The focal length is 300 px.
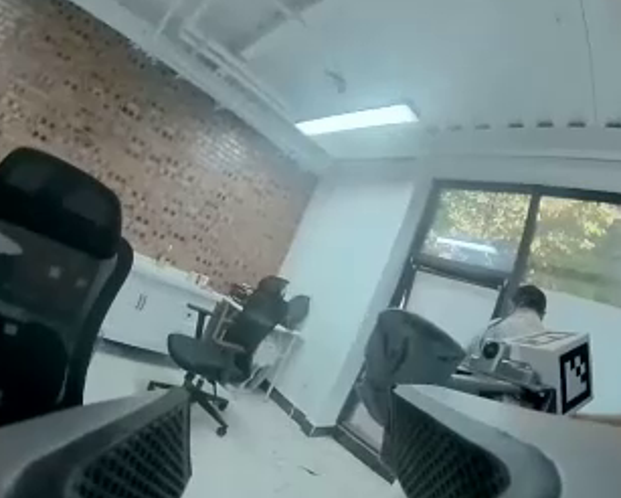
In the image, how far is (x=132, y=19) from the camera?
6.727ft

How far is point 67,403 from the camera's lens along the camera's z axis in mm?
626

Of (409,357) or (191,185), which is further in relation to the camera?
(191,185)

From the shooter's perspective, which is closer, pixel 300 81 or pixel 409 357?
pixel 409 357

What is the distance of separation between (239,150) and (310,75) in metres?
1.054

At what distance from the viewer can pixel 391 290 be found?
2.749 m

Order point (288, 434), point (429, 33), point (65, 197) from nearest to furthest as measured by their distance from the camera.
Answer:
1. point (65, 197)
2. point (429, 33)
3. point (288, 434)

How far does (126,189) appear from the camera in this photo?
238.2 centimetres

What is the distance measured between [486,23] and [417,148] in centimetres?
143.4

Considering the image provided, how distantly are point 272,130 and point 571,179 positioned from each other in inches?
112.22

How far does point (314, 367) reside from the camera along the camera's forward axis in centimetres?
273.6

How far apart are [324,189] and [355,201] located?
56.2 cm

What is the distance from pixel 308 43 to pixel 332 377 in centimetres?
280.2

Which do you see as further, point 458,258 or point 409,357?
point 458,258

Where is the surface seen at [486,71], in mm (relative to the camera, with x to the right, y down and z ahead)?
(1221, -1211, 1772)

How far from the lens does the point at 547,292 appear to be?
1.997 meters

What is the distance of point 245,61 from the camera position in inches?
94.55

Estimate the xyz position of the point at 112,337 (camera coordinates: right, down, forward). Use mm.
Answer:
(-1591, 719, 2134)

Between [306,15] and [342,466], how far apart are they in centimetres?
329.9

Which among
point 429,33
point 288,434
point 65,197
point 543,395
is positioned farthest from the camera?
point 288,434

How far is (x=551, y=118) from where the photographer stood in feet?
6.109

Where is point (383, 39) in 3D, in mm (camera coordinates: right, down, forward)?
(526, -1475, 1878)

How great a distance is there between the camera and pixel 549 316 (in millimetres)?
1928
